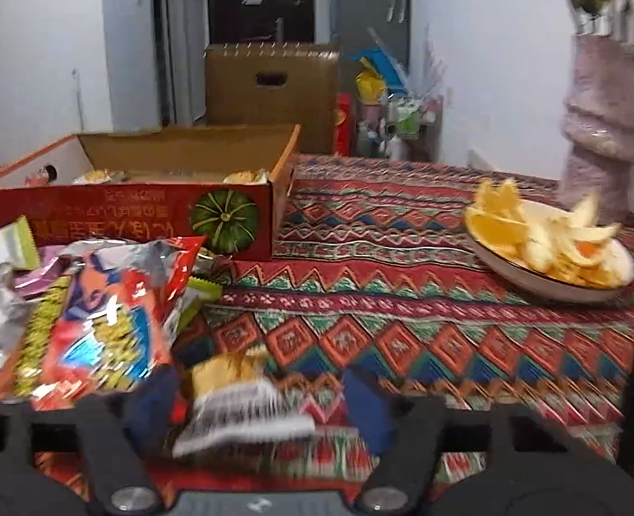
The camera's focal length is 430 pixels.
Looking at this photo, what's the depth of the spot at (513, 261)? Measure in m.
0.325 m
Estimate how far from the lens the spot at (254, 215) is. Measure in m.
0.335 m
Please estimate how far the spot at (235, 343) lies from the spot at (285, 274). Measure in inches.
3.5 in
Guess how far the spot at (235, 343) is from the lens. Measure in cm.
26.5 cm
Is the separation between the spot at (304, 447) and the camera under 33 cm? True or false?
True
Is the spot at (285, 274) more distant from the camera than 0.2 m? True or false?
True
